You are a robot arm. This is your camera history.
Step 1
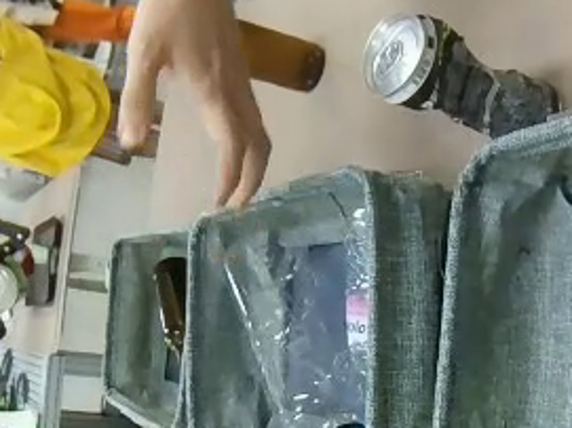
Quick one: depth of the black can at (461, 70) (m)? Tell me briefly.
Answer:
0.443 metres from the camera.
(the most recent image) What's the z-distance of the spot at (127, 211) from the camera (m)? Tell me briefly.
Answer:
Approximately 2.555 metres.
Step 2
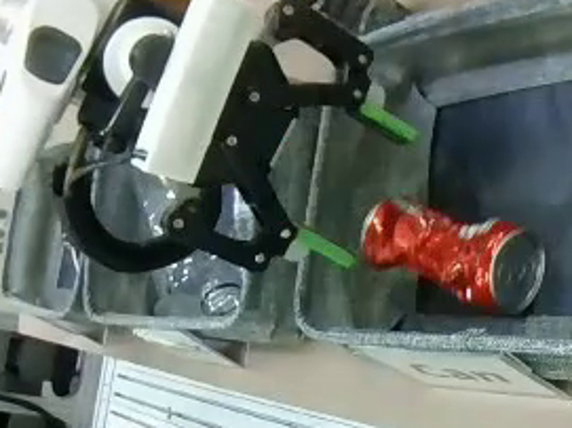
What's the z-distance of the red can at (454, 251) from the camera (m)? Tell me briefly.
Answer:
It's 0.455 metres away.
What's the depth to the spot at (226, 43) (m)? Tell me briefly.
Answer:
Somewhere near 0.294 metres.
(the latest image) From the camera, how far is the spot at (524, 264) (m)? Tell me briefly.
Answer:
Estimated at 0.447 metres.
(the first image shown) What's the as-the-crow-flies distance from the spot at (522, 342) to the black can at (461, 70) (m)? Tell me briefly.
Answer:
0.167 metres
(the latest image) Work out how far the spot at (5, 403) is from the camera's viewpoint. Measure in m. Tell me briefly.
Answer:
I'd estimate 2.447 metres.
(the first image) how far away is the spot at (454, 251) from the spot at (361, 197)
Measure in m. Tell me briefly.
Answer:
roughly 0.137 metres
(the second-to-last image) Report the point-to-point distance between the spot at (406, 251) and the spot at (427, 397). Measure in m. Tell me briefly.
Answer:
That's roughly 0.096 metres.
